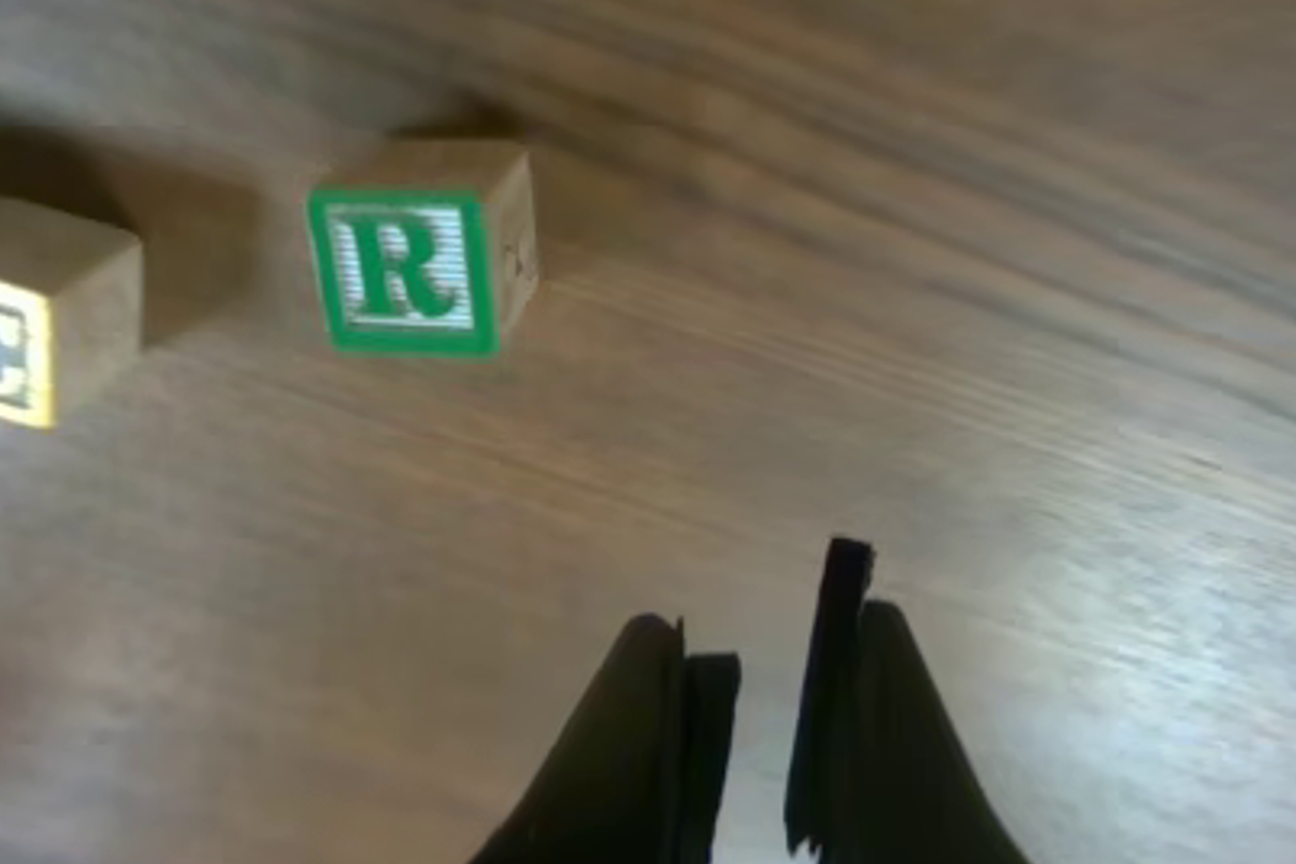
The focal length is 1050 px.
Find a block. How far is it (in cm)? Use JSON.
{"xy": [423, 217], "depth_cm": 16.8}
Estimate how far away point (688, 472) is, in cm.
22.2
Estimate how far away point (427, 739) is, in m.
0.264
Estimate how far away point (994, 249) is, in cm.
19.4
